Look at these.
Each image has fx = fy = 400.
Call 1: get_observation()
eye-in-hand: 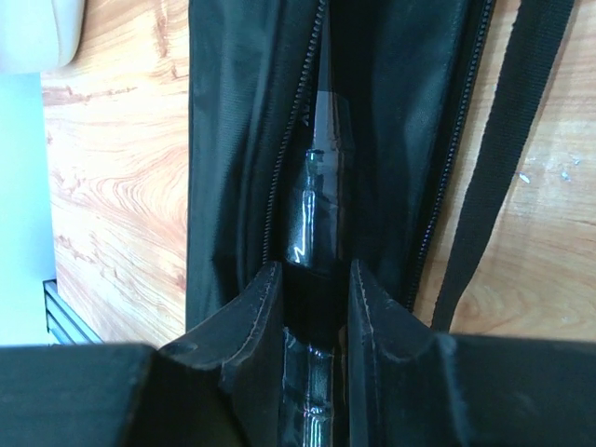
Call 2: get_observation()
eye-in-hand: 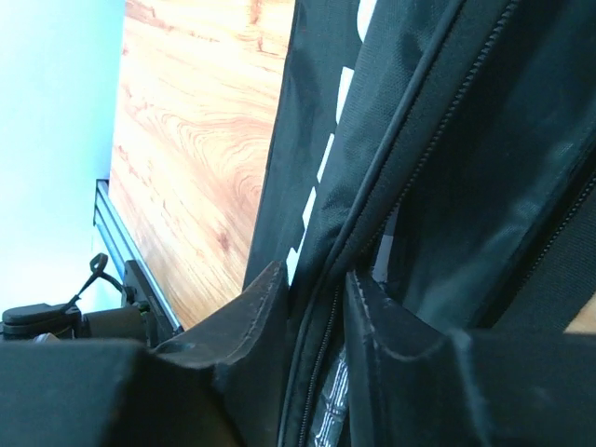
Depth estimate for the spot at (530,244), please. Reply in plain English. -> I'd say 126 mm.
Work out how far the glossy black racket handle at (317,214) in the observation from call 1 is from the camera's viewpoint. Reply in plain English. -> Close to 126 mm.
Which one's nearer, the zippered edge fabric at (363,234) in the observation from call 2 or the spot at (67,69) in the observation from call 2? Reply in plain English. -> I'd say the zippered edge fabric at (363,234) in the observation from call 2.
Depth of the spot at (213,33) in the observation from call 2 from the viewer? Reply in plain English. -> Looks like 309 mm.
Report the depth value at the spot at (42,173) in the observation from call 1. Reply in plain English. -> Roughly 562 mm.
